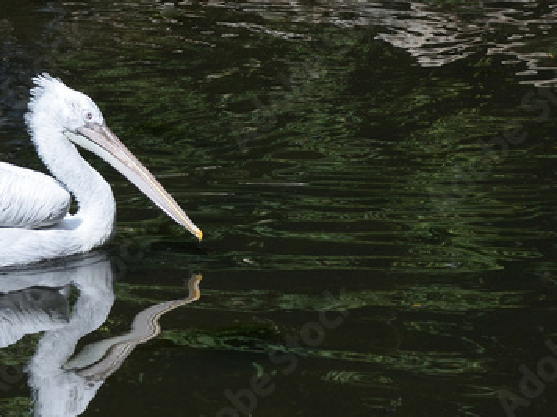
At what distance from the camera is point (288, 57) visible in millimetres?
12899

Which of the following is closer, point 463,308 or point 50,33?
point 463,308

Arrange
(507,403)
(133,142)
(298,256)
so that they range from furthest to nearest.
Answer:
1. (133,142)
2. (298,256)
3. (507,403)

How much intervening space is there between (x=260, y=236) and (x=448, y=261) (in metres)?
0.68

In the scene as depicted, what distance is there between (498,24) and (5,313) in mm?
5085

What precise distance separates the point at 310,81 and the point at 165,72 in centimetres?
69

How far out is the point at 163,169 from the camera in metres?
10.8

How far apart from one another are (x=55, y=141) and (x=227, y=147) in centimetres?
118

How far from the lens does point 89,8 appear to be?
560 inches

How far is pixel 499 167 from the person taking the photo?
35.0 ft

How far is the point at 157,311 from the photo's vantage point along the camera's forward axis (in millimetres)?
8953

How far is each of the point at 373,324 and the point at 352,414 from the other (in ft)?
2.77

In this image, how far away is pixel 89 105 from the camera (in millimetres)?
9993

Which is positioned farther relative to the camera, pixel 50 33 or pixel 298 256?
pixel 50 33

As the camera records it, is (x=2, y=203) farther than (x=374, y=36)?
No

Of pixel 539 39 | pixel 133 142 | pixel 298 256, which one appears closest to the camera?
pixel 298 256

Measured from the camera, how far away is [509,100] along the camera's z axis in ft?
39.0

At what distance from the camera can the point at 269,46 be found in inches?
519

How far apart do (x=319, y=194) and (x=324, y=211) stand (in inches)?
10.3

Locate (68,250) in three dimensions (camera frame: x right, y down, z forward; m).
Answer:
(-0.66, 0.13, 9.72)

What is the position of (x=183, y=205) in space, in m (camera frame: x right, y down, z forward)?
(-0.31, -0.01, 10.21)

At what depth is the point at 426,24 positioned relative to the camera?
44.9 ft

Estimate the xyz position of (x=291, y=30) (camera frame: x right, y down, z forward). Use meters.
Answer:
(0.06, -0.78, 13.57)
